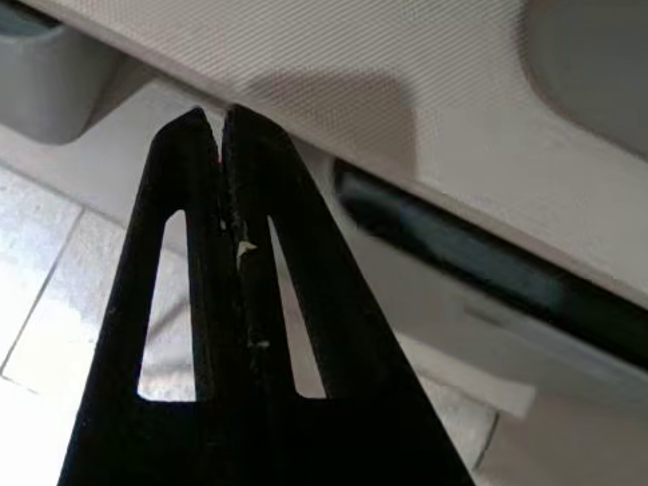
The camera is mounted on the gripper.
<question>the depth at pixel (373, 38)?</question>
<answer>25.7cm</answer>
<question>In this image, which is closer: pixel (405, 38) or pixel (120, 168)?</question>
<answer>pixel (405, 38)</answer>
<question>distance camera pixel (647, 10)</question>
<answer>20.3cm</answer>
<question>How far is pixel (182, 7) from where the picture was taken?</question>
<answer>24.4cm</answer>
